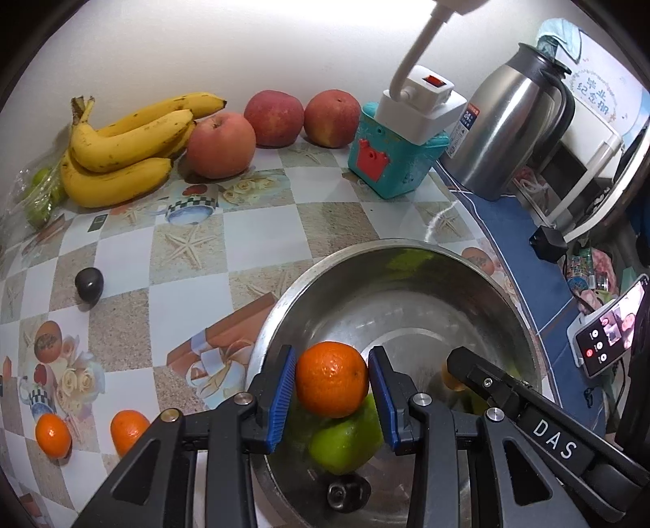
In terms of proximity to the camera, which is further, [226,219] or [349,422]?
[226,219]

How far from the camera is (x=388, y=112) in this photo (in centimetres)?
16.4

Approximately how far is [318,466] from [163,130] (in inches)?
12.14

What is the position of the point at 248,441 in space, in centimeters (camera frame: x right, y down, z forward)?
(-2.6, 4.9, 6.5)

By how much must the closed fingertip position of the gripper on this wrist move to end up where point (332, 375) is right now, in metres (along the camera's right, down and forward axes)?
(0.002, 0.007, -0.019)

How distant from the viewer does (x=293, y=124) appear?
0.24m

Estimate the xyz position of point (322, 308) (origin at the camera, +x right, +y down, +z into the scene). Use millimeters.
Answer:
(-4, 15, 166)

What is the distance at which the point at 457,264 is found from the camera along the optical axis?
190 millimetres

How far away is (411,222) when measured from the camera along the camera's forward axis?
0.813 feet

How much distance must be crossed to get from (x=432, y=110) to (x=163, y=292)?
249 millimetres

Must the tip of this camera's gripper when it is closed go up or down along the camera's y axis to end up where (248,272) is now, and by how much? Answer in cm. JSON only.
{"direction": "up", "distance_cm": 4.5}

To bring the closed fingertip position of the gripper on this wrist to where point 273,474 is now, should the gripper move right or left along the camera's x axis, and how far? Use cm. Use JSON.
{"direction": "left", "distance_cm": 2.8}

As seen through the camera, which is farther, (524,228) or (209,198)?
(524,228)

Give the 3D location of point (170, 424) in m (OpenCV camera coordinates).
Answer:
(-0.052, 0.046, 0.061)

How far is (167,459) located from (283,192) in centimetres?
22.9

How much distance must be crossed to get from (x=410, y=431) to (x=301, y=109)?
318mm

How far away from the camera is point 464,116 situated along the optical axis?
26.7 centimetres

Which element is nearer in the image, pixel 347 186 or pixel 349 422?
pixel 349 422

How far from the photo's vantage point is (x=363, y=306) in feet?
0.61

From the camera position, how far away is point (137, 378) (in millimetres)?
127

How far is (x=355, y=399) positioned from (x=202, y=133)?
0.25 meters

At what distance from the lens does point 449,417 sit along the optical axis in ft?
0.21

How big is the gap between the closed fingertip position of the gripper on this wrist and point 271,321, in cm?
3.6

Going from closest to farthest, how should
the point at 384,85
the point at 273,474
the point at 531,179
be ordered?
the point at 273,474, the point at 384,85, the point at 531,179

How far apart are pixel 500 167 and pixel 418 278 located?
0.871 feet

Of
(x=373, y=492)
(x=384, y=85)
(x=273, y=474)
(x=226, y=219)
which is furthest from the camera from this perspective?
(x=384, y=85)

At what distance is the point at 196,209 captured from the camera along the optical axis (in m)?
0.20
